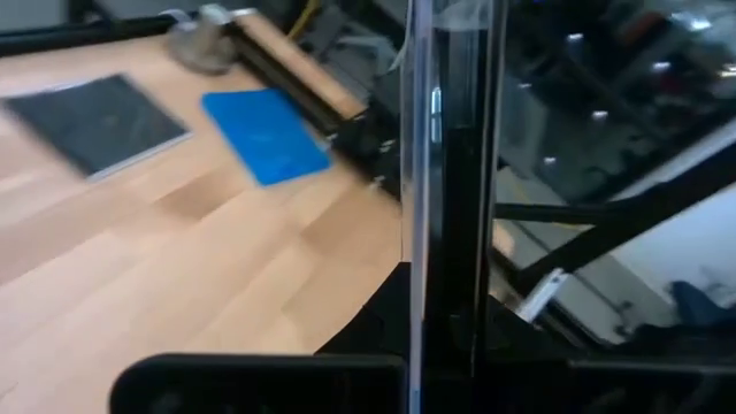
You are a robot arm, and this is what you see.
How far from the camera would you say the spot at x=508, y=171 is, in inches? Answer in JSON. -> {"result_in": 34.7}
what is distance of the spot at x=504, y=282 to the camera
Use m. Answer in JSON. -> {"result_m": 0.660}
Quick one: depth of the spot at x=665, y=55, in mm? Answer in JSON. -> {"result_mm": 2631}
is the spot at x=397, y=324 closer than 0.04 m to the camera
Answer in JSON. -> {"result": false}
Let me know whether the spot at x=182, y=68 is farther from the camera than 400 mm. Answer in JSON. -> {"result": true}
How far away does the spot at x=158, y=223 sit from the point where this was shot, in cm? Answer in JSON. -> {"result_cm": 40.8}
